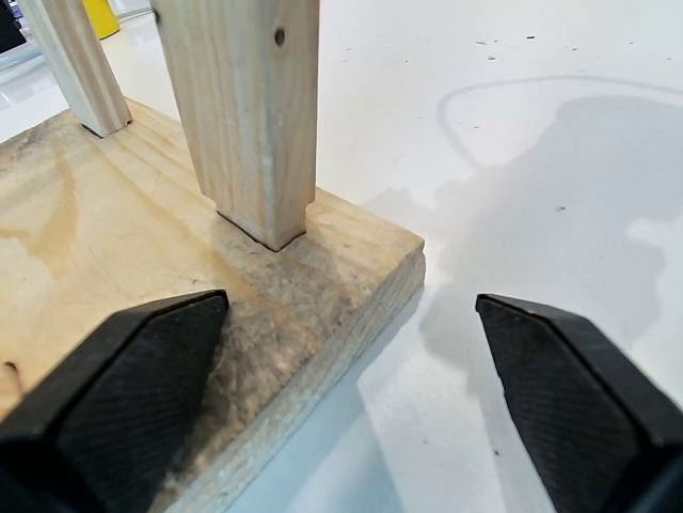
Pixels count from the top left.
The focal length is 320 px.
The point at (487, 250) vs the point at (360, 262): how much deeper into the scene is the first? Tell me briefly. It's 0.033 m farther away.
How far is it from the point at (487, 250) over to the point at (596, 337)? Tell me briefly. They're about 0.078 m apart.
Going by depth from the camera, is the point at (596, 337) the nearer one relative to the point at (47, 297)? yes
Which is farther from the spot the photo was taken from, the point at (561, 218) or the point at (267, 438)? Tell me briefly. I think the point at (561, 218).
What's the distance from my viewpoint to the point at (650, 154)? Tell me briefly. Maybe 0.163 m.
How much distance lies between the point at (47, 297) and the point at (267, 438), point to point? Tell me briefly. About 0.093 m, straight-line.
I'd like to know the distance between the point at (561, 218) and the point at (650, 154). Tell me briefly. Just about 0.073 m.
